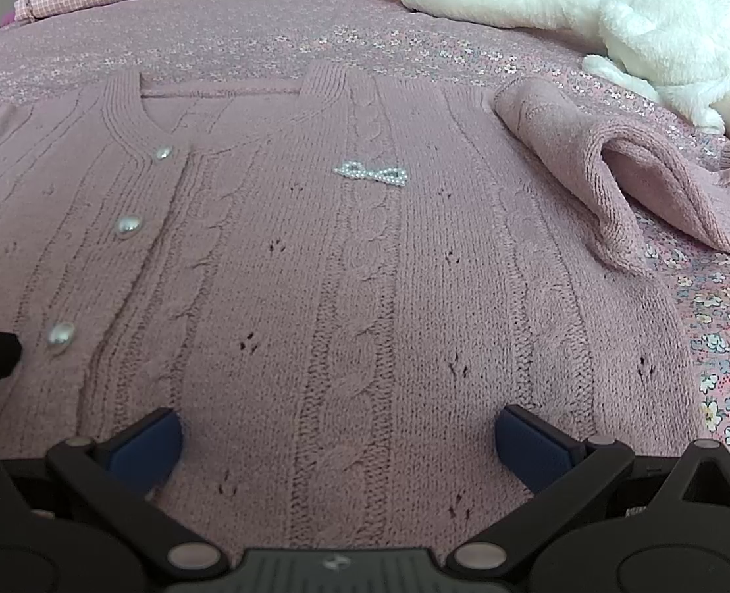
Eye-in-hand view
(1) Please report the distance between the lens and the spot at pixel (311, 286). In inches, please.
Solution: It's roughly 6.9 inches from the lens.
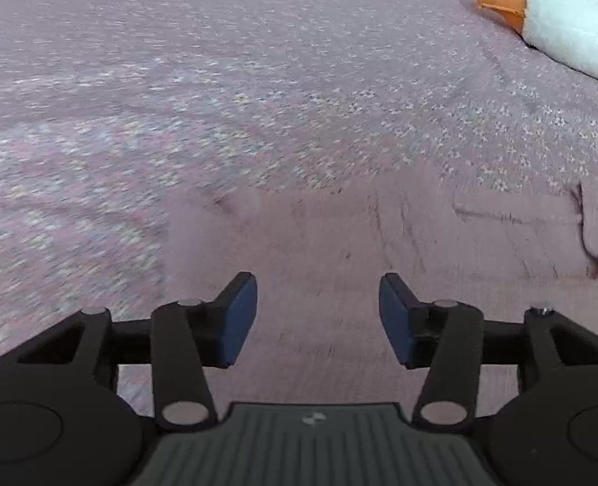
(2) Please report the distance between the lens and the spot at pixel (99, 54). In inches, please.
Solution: It's roughly 15.2 inches from the lens.
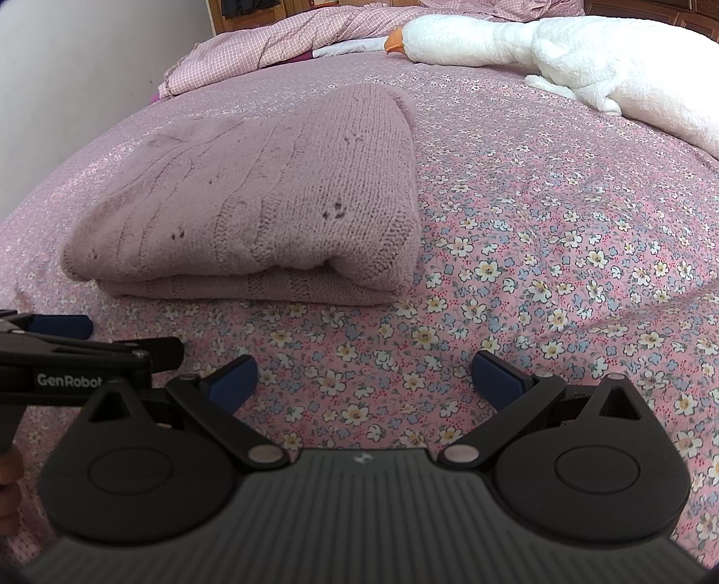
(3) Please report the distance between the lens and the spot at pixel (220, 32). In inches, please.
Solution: It's roughly 103.3 inches from the lens.
